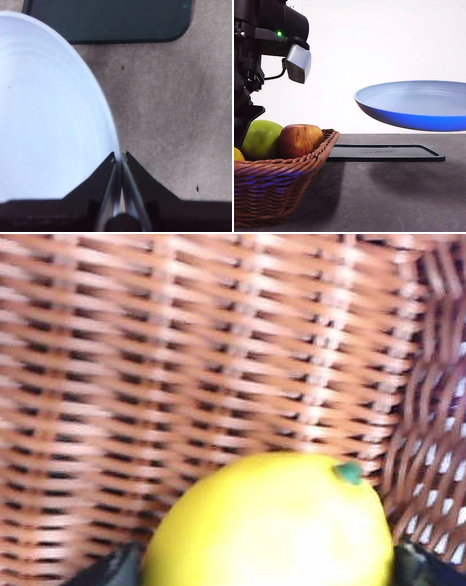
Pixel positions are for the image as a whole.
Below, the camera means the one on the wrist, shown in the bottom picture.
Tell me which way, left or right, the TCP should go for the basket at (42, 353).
left

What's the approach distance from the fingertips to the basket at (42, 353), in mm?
33 mm

